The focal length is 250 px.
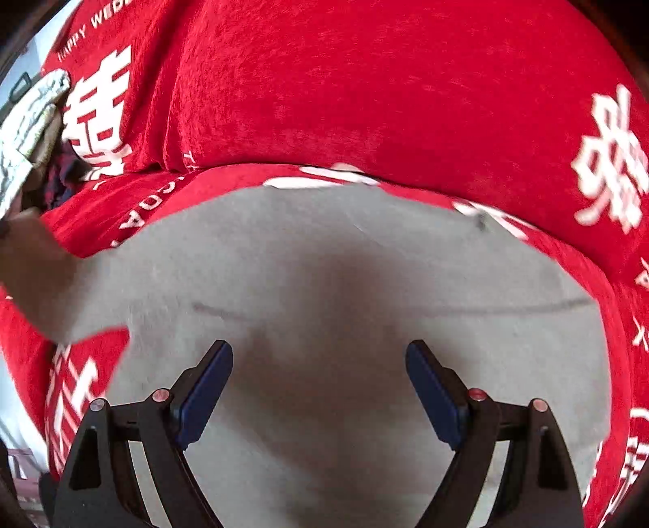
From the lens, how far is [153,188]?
0.320 m

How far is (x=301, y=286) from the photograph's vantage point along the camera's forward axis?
18.0cm

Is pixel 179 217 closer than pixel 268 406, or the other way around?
pixel 268 406

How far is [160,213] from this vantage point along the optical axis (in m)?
0.285

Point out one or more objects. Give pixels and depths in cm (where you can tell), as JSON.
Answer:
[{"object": "grey knit sweater", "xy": [325, 293], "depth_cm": 17.7}, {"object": "red sofa cover", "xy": [365, 89], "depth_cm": 17.4}, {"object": "stretched sleeve", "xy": [37, 260]}]

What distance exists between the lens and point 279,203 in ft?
0.766

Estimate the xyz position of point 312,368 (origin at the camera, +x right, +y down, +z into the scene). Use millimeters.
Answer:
(-4, 56, 146)

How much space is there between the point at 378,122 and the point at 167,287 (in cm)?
23.8

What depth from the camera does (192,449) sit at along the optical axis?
0.375ft

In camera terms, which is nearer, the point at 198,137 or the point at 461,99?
the point at 461,99

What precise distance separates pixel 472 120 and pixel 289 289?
0.718ft

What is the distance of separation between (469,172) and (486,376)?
19.4cm

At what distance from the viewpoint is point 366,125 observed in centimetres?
20.5

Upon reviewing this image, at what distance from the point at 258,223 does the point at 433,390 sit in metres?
0.192

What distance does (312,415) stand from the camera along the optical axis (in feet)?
0.424

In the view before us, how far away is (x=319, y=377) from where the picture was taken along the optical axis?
143 mm

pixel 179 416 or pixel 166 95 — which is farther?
pixel 166 95

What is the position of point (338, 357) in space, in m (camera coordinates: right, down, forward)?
(0.013, 0.050, 0.150)
